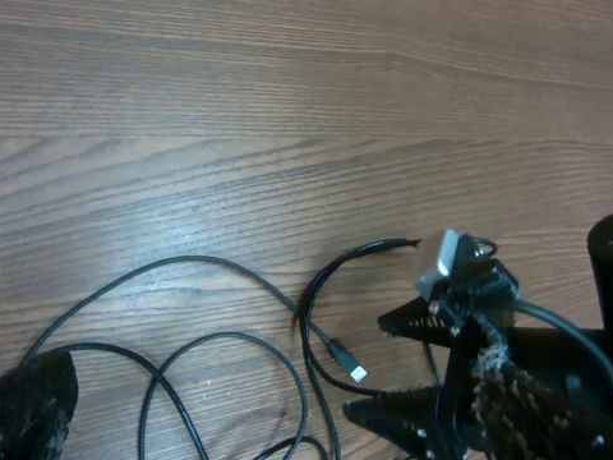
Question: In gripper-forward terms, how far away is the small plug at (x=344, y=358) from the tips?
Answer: 0.218m

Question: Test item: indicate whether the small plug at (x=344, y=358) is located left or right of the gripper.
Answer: right

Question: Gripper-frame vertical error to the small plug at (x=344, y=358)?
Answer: down 0.199m

